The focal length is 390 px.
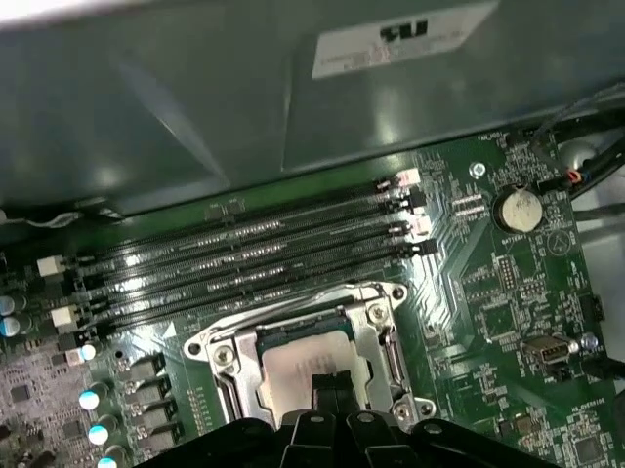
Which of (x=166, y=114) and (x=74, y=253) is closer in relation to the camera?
(x=166, y=114)

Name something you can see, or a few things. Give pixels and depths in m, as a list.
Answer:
- cpu [304, 369]: 0.167 m

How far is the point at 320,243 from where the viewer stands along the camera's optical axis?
0.173 meters

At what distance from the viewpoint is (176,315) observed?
0.554ft

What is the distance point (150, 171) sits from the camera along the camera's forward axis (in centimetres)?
11.9

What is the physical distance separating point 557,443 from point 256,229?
0.584ft

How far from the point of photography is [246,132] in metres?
0.100

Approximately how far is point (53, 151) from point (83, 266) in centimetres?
8.7

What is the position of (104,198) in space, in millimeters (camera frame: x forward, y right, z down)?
(143, -76, -15)

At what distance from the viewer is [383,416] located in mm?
113

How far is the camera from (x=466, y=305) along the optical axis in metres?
0.182

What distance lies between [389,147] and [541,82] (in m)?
0.062

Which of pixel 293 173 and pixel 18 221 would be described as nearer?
pixel 18 221

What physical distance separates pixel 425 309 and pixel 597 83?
0.111 m

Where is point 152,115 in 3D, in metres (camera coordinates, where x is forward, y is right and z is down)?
(0.078, -0.032, -0.025)

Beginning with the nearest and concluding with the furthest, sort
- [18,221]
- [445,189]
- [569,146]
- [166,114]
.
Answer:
[166,114] → [18,221] → [445,189] → [569,146]

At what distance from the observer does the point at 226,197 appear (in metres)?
0.171

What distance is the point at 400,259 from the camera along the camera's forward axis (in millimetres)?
179
